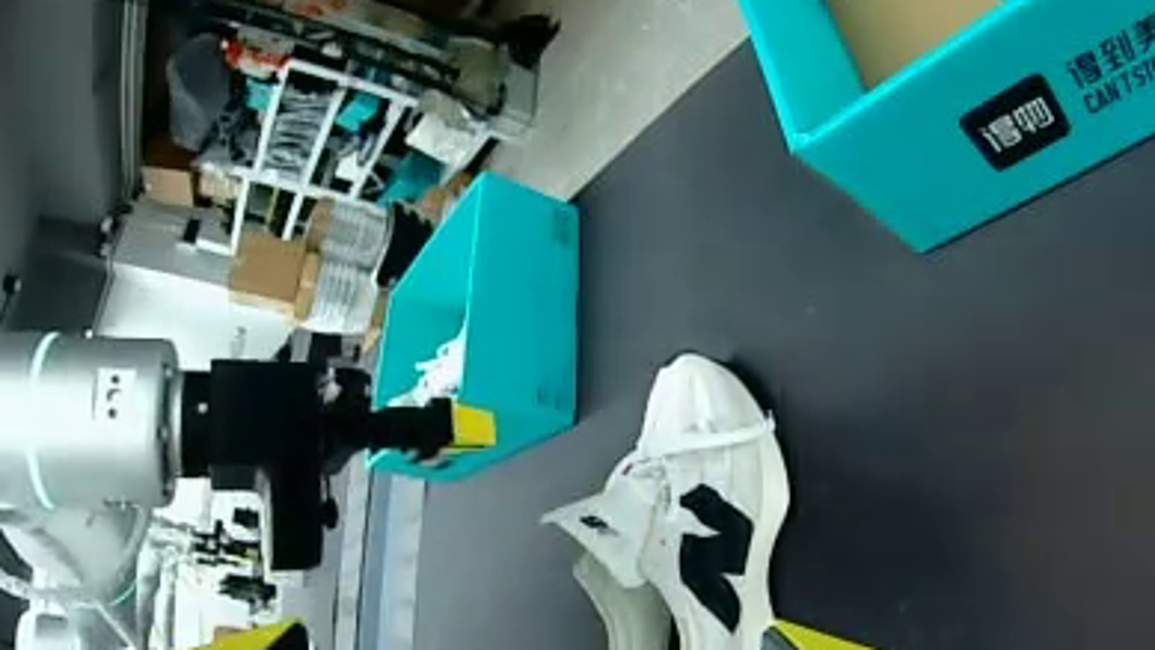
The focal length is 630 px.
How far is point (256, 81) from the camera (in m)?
2.993
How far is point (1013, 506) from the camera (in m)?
0.263
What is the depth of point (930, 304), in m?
0.334
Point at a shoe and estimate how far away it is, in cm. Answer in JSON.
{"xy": [675, 553], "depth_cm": 37.8}
